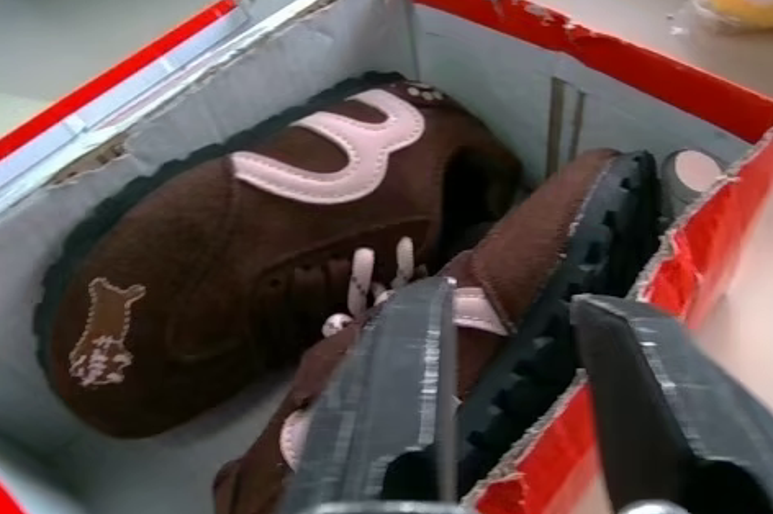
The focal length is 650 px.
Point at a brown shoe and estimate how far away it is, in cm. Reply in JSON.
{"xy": [200, 277], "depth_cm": 17.2}
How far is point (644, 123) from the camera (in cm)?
18.5
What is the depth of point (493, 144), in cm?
21.8
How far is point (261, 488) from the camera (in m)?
0.147
